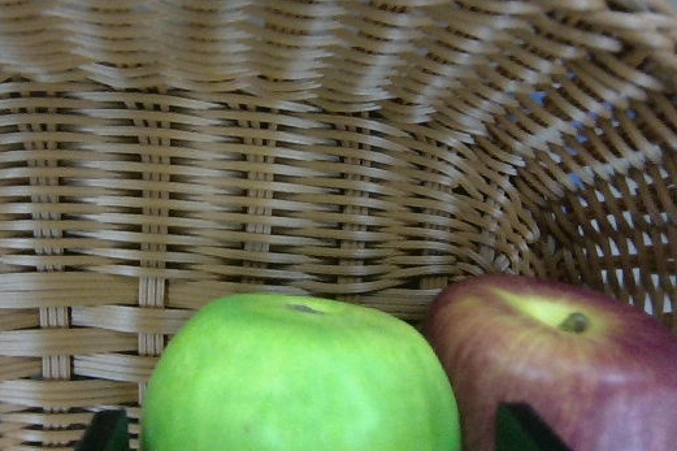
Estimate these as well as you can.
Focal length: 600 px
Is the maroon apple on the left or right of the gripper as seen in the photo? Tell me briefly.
The maroon apple? right.
